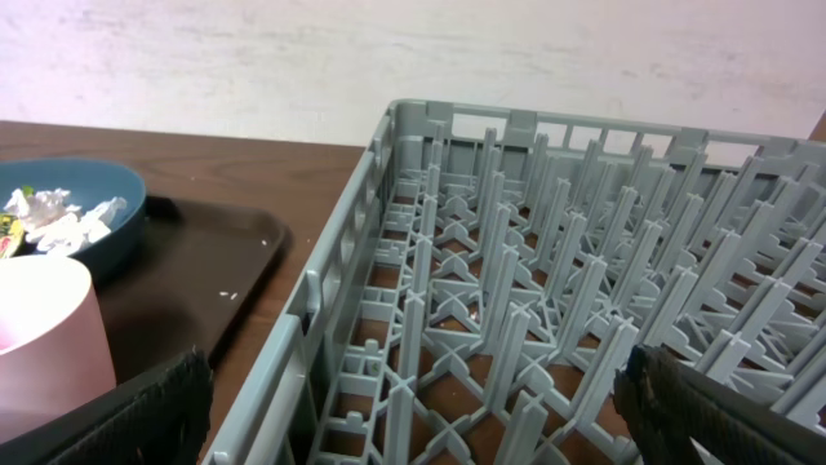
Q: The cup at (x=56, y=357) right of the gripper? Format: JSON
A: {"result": false}
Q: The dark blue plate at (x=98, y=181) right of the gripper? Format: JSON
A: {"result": false}
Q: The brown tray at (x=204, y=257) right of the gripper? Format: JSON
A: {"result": false}
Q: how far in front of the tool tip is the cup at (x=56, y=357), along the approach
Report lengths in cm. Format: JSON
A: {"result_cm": 7.9}
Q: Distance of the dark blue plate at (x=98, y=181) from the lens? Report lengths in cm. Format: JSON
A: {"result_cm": 39.8}
